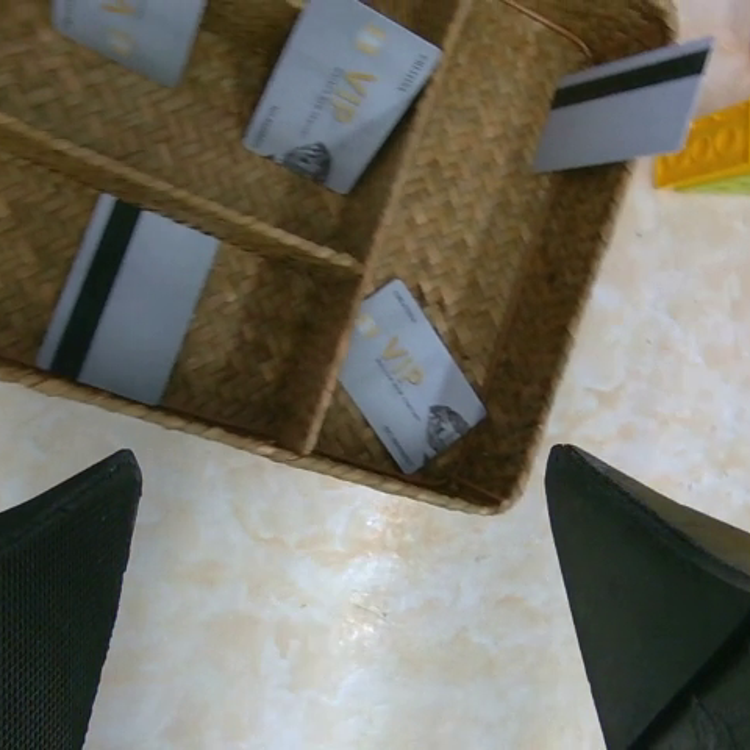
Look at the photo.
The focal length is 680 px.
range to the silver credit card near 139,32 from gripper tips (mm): 220
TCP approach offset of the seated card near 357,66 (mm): 188
